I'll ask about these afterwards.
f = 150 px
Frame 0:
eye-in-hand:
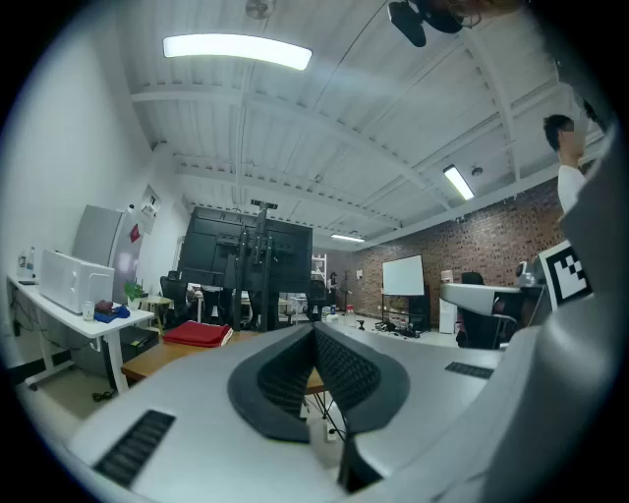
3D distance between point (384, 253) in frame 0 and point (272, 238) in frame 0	4.64 metres
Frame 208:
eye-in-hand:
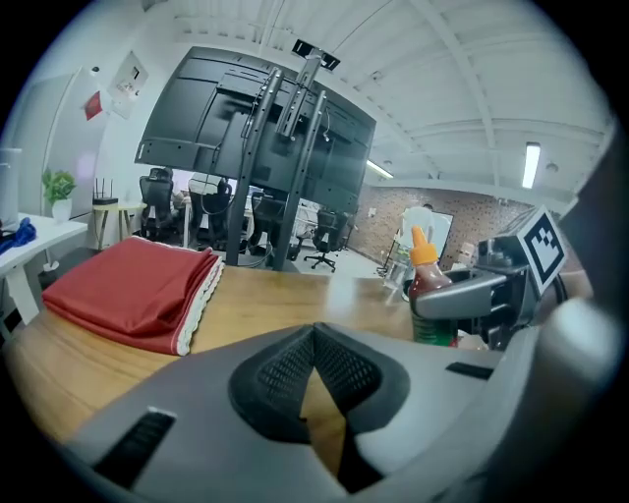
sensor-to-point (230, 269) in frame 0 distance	1.21 metres
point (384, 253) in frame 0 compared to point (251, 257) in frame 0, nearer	Point (251, 257) in frame 0
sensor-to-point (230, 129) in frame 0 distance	1.66 metres
